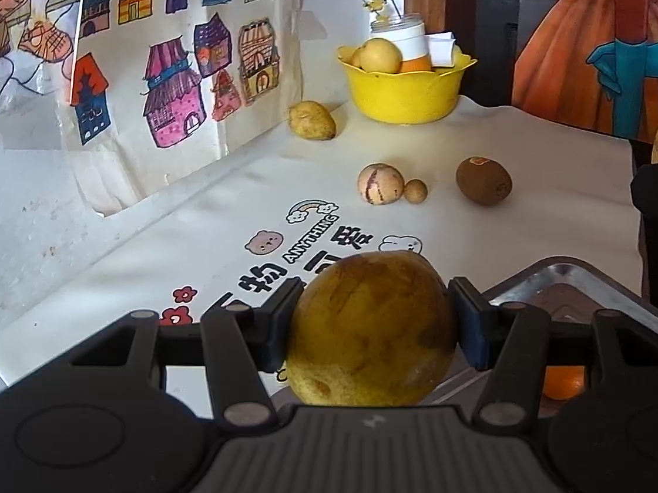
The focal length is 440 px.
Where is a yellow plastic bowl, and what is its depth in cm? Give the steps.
Pixel: (411, 97)
Edge pixels: (349, 84), (459, 88)
Span in pixels = sqrt((459 - 349)^2 + (88 - 84)^2) = 110 px
Actual span ≈ 16.9 cm
Depth = focal length * actual span / span in pixels = 440 * 16.9 / 110 = 67.6 cm
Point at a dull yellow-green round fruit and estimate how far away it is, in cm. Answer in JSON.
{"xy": [372, 330], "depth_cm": 10.7}
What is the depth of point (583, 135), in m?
0.662
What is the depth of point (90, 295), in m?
0.334
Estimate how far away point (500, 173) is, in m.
0.466
